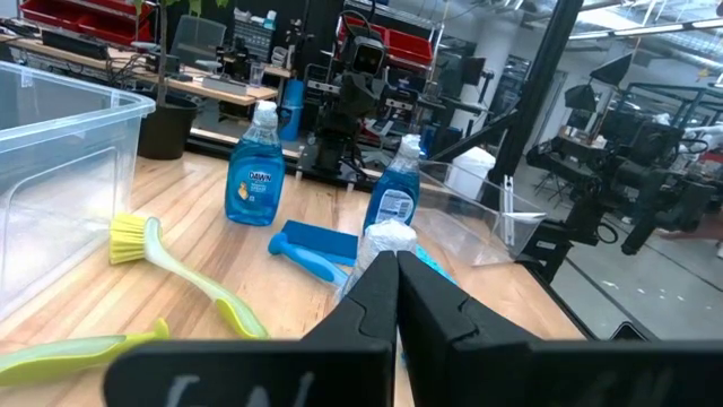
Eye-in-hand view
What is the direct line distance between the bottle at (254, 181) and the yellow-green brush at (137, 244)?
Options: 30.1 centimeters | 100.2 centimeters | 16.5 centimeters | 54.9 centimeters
16.5 centimeters
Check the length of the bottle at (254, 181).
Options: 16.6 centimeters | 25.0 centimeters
16.6 centimeters
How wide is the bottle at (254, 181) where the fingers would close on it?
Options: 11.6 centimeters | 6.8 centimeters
6.8 centimeters
